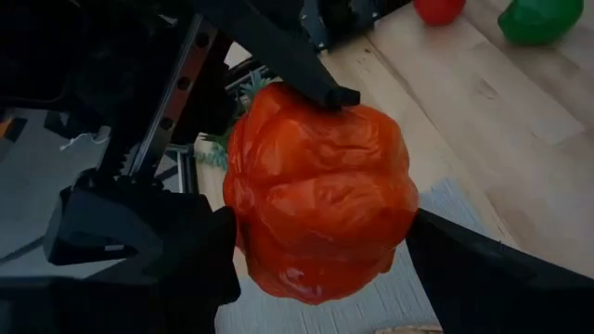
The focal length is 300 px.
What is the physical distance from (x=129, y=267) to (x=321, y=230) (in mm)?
44

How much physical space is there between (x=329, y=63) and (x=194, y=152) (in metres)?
0.30

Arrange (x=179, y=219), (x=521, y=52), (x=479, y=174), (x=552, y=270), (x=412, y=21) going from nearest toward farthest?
(x=552, y=270) → (x=179, y=219) → (x=479, y=174) → (x=521, y=52) → (x=412, y=21)

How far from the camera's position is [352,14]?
54.7 centimetres

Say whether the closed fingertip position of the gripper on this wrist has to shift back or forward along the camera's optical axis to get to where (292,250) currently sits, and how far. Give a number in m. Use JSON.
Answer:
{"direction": "back", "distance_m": 0.024}

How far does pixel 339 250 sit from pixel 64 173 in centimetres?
295.2

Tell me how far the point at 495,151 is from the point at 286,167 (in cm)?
38.1

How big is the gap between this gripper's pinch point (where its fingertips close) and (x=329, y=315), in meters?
0.29

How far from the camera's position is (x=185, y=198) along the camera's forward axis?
0.15 meters

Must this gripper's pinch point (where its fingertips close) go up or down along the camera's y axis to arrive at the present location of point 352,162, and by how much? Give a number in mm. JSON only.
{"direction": "up", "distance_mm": 21}

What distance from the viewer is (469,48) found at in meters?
0.46

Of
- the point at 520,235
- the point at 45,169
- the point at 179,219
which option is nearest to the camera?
the point at 179,219

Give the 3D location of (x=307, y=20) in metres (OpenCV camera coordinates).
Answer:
(0.016, -0.281, 0.564)

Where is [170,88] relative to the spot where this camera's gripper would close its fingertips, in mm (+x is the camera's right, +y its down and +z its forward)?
(-65, -54, 19)

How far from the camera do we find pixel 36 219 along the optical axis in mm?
2224

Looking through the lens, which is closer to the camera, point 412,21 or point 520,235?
point 520,235

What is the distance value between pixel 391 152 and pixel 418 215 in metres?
0.03

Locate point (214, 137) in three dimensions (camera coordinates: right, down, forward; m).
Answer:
(-0.122, -0.046, 0.435)

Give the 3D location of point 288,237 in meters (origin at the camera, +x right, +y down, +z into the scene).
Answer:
(-0.003, 0.019, 0.082)

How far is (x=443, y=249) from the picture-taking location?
0.08m

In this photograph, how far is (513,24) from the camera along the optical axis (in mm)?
389

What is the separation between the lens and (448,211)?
35.9cm

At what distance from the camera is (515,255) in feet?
0.23

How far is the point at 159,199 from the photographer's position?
14.1cm

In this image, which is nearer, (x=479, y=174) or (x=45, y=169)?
(x=479, y=174)

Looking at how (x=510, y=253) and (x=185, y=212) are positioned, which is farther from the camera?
(x=185, y=212)

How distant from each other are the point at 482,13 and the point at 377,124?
1.737ft
